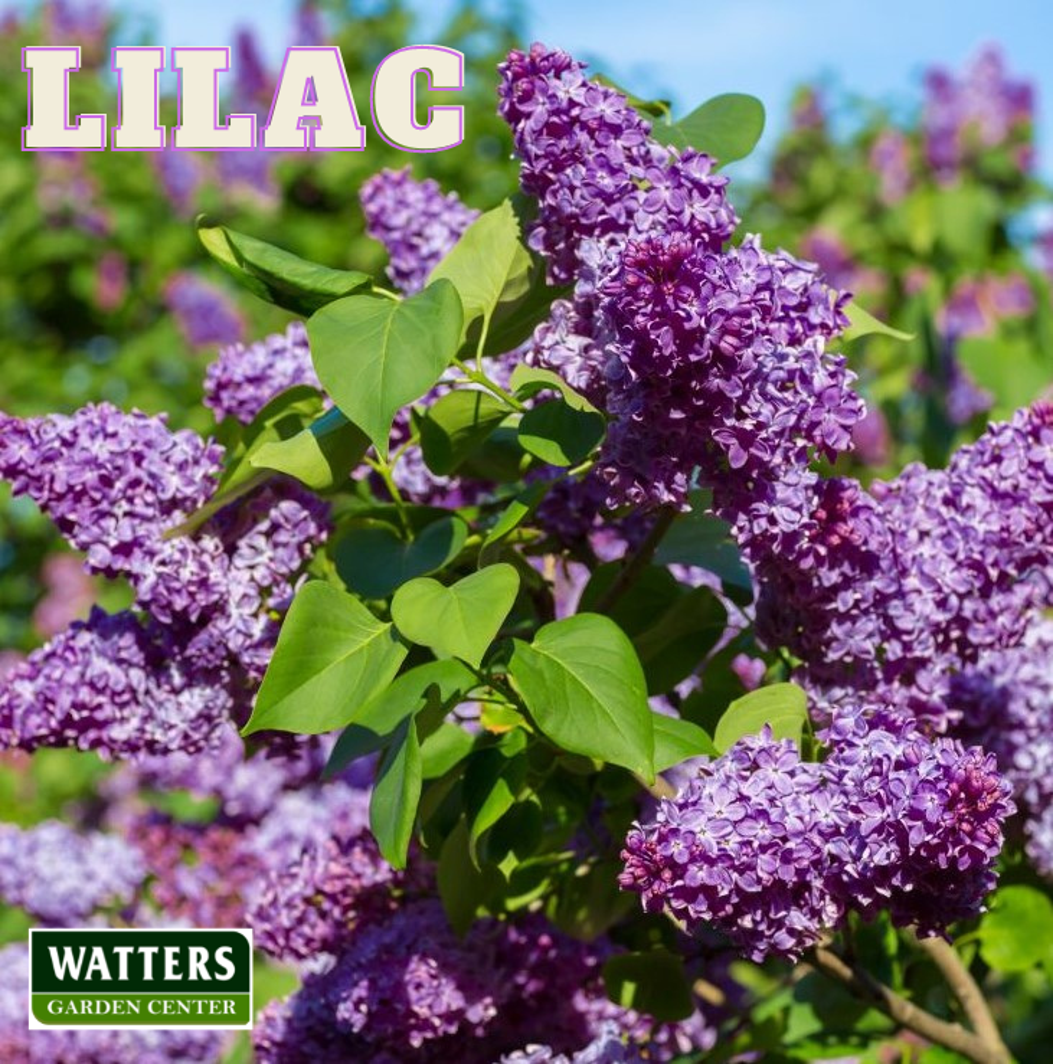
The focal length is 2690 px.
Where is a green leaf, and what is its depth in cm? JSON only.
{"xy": [385, 353], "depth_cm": 88.1}
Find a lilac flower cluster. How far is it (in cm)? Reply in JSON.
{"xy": [669, 300], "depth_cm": 85.5}
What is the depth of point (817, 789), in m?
0.878
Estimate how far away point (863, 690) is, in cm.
98.2
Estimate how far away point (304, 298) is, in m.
0.933
